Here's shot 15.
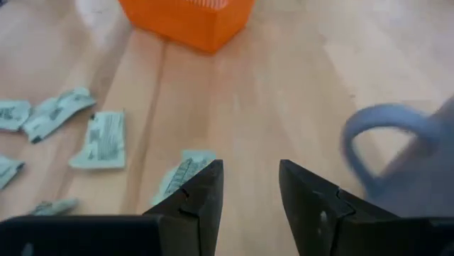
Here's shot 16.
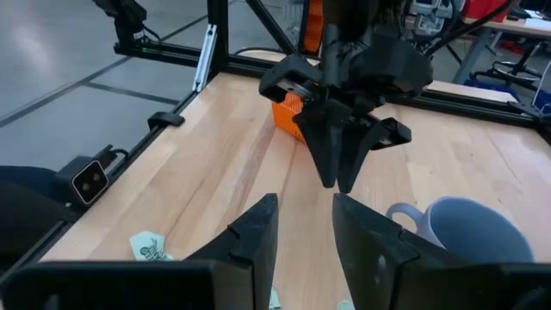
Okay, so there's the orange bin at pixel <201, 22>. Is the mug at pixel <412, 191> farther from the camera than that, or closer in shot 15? closer
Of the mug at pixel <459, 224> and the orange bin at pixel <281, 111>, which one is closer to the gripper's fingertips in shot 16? mug
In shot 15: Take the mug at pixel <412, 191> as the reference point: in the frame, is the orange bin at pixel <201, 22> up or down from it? up
